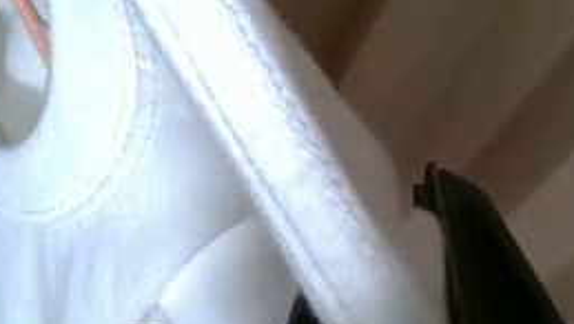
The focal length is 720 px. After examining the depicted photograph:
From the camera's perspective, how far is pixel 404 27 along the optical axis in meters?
0.73

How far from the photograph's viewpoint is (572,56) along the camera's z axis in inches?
24.23

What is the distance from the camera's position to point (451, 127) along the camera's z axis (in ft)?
2.60

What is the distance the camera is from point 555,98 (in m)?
0.65

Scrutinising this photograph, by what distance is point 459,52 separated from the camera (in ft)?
2.35

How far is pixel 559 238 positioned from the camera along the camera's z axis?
2.456ft
